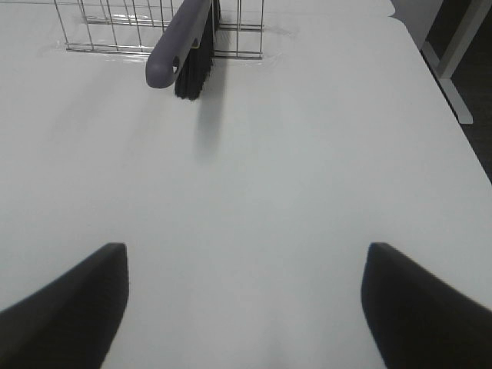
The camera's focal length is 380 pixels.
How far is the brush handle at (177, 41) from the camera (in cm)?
38.0
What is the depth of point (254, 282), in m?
0.36
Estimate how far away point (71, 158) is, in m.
0.45
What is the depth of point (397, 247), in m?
0.39
